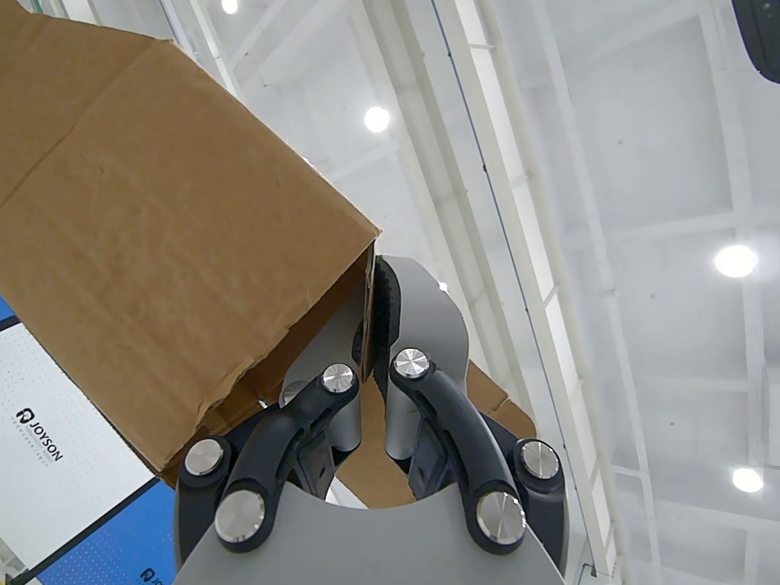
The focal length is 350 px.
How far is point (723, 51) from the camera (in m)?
2.488
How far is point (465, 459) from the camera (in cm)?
6.6
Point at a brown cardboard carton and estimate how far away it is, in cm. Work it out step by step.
Position in the image: (161, 242)
Endpoints: (16, 314), (226, 92)
Size in pixels = √((226 − 16)² + (314 − 92)²) = 306 px
Physical size ≈ 8.1 cm
Distance from the camera = focal length × physical size / size in pixels = 350 × 8.1 / 306 = 9.3 cm
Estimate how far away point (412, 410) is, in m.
0.082
